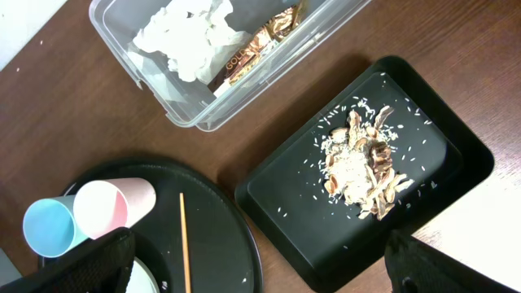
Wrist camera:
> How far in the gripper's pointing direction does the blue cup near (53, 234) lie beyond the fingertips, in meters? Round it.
about 0.19 m
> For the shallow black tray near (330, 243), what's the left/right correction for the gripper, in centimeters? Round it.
10 cm right
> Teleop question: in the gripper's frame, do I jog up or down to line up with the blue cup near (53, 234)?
down
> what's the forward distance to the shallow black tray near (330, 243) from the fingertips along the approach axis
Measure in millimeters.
about 207 mm
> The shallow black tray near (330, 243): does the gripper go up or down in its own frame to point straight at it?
down
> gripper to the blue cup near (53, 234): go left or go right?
left
